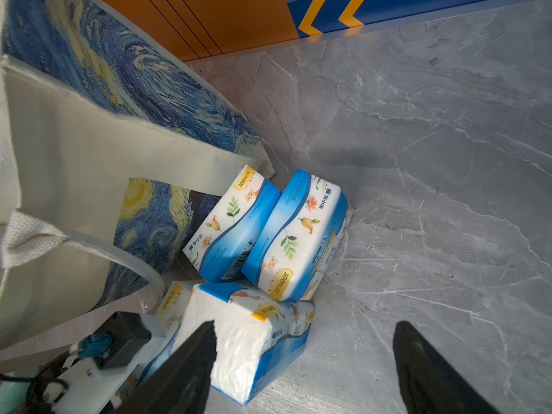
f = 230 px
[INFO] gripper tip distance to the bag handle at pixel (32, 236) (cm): 20
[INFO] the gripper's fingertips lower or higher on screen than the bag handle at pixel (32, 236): lower
